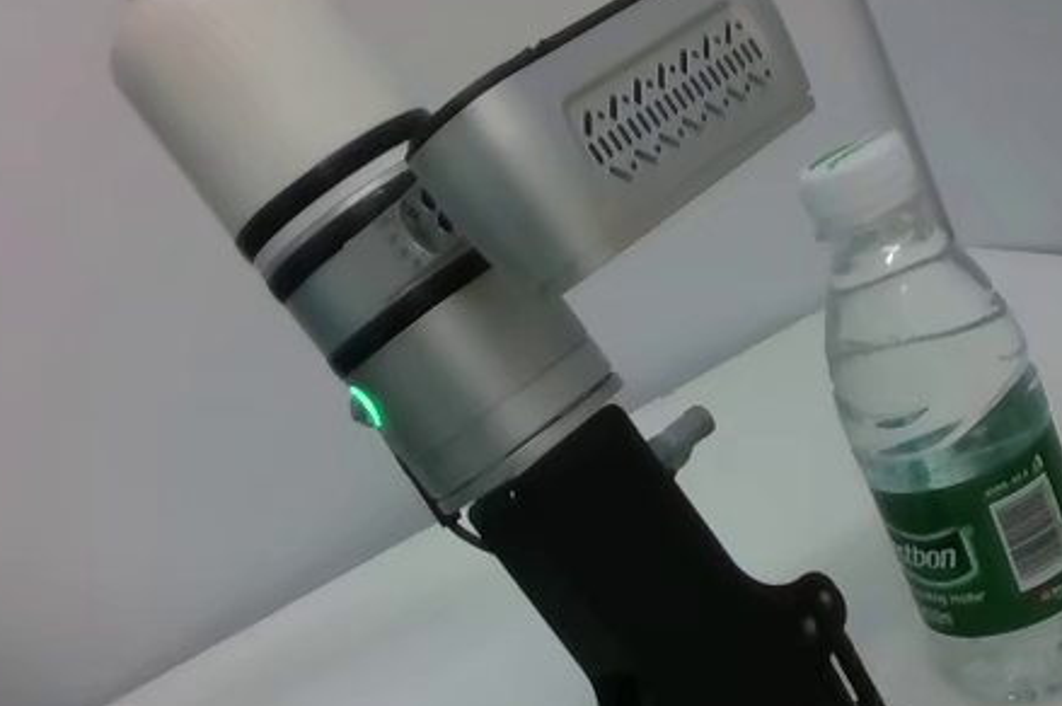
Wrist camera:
**How long would a straight line from the green label @ (995, 550) to the bottle @ (937, 388) be, in cm? Tell me briefly.**
Somewhere around 5.2 centimeters.

**Before I go further, how long is the bottle @ (937, 388), in cm? Answer in a sentence.**
I'd put the bottle @ (937, 388) at 17.7 centimeters.

**What's the distance from my viewpoint to the bottle @ (937, 388), in cm? Tell me briefly.**
Roughly 42.0 centimeters from the viewpoint.

**From this photo, how wide is the bottle @ (937, 388), in cm? Tell me briefly.**
Just about 5.7 centimeters.

